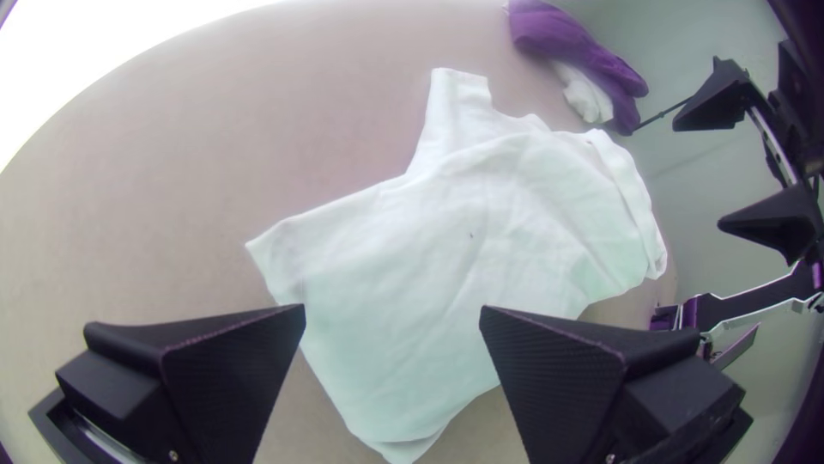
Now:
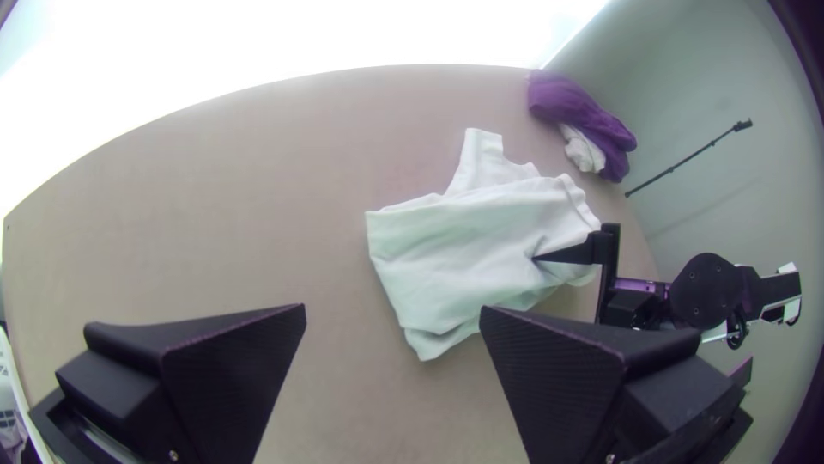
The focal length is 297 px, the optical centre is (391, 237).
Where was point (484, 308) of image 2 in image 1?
on the gripper
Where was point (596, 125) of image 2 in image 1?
[601, 64]
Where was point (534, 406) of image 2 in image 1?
on the gripper
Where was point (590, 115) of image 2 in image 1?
[592, 51]
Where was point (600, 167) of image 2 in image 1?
[608, 116]
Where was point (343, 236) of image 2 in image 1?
[236, 290]
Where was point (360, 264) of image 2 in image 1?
hidden
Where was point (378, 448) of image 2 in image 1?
out of view
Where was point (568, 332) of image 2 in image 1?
on the gripper
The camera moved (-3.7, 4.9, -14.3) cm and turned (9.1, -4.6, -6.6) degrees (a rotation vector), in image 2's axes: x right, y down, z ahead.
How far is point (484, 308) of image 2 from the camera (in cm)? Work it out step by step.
In image 1: it moves with the camera, so can't triangulate
Depth by eye ≈ 10.4 cm
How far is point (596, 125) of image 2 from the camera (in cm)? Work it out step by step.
In image 1: (601, 64)
Lens distortion: too large to triangulate
Depth by eye ≈ 48.4 cm
